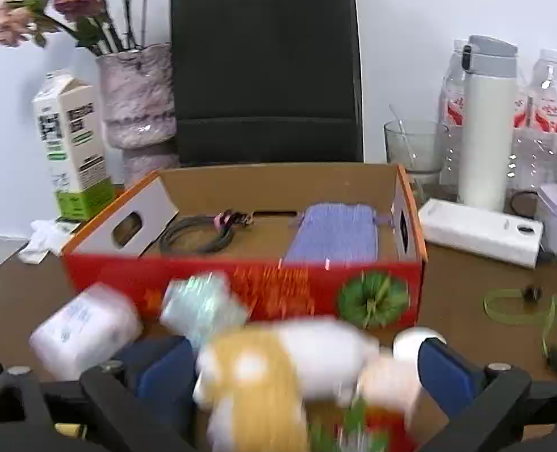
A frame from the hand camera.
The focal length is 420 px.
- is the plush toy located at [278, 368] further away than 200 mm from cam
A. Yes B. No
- A
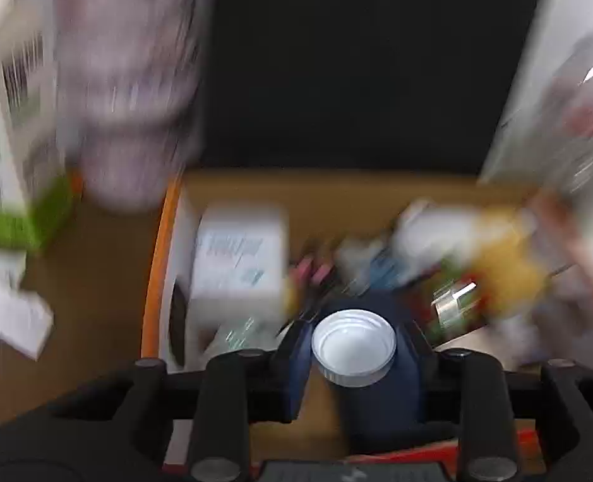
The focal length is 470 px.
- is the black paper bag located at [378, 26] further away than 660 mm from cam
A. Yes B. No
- B
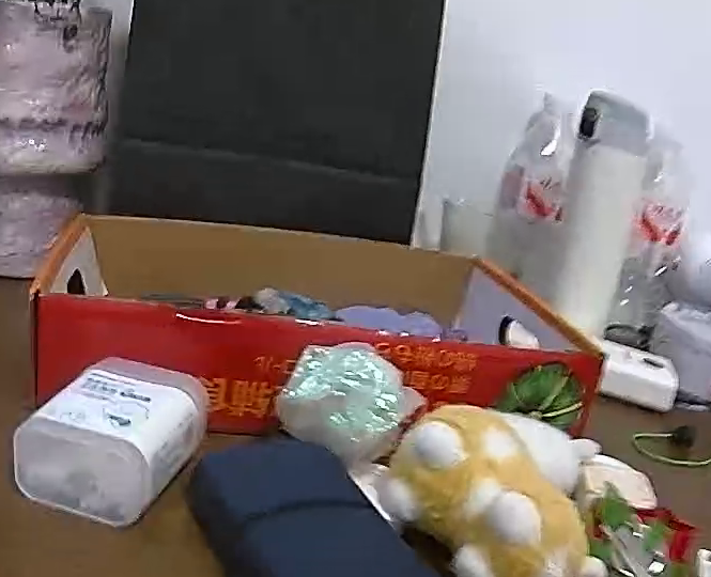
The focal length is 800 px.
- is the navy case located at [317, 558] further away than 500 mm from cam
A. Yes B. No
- B
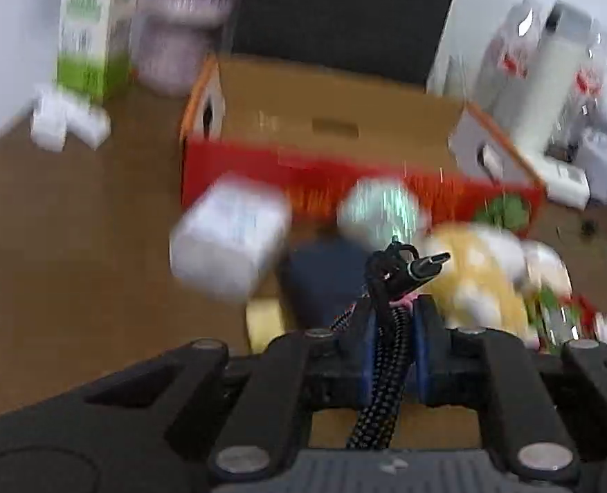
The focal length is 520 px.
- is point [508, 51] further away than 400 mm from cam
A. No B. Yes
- B
